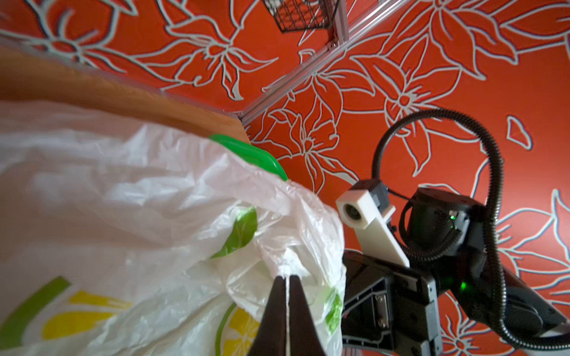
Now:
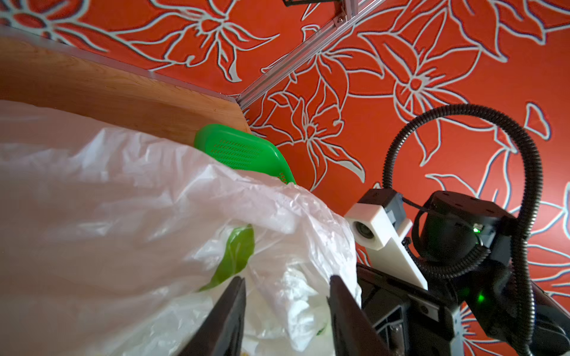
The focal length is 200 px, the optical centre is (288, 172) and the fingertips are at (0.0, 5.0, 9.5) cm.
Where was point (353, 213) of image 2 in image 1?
[343, 197]
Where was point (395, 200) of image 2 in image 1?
[380, 187]
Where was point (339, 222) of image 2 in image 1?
[329, 211]
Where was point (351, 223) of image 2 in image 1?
[341, 208]
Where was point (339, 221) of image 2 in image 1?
[329, 211]
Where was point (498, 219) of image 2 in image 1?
[470, 206]
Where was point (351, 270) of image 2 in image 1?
[335, 250]
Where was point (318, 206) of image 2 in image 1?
[311, 198]
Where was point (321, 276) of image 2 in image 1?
[312, 256]
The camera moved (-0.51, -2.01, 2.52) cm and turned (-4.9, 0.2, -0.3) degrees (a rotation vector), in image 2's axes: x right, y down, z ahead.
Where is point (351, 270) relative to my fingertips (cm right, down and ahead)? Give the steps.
In image 1: (335, 250)
Lens distortion: small
With the camera's turn undone = (335, 250) rotated by (4.9, -0.2, 0.3) degrees = (333, 231)
Disparity in y = 231 − 270 = -39 px
Pixels from centre = 231 − 172 = 59 px
Depth = (focal length × move down − pixels from centre × move ahead) ÷ disparity = (200 × (-2.01) − 59 × 2.52) ÷ (-39) = (-402 − 148.68) ÷ (-39) = -550.68 ÷ (-39) = 14.1 cm
Right of the camera ≈ 4.5 cm
Down from the camera ≈ 6.5 cm
Offset = (right, down, depth) − fingertips = (4.5, 6.5, 14.1) − (0.0, 5.0, 9.5) = (4.5, 1.5, 4.6) cm
Between the fingers? no
